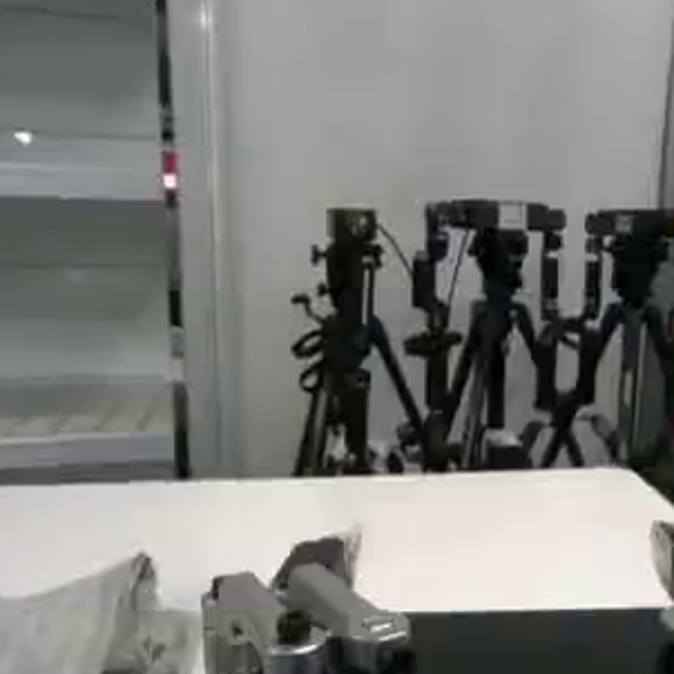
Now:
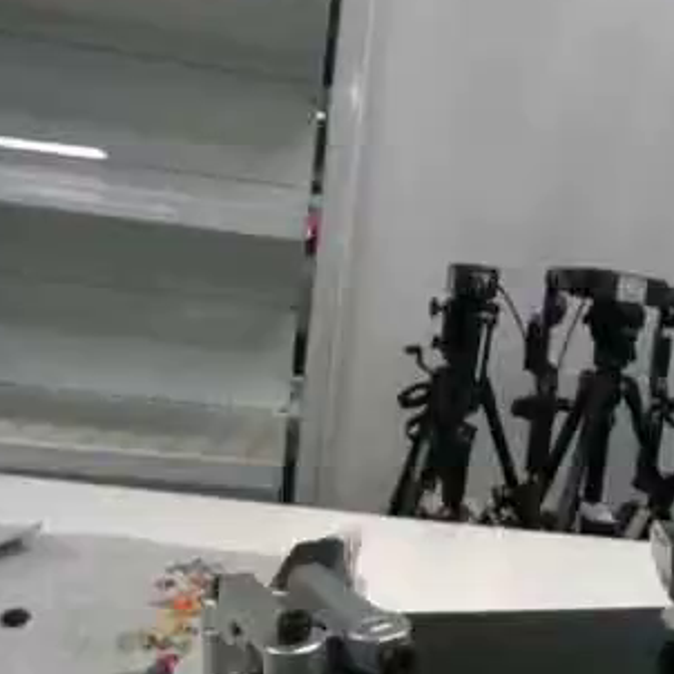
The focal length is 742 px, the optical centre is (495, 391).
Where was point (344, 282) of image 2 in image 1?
[218, 232]
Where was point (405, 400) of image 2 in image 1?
[298, 351]
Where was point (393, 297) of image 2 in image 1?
[272, 245]
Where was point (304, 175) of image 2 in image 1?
[151, 119]
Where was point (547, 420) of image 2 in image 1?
[443, 355]
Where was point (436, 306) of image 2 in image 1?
[317, 253]
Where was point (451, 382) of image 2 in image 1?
[342, 328]
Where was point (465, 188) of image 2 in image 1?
[333, 121]
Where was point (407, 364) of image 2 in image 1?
[295, 314]
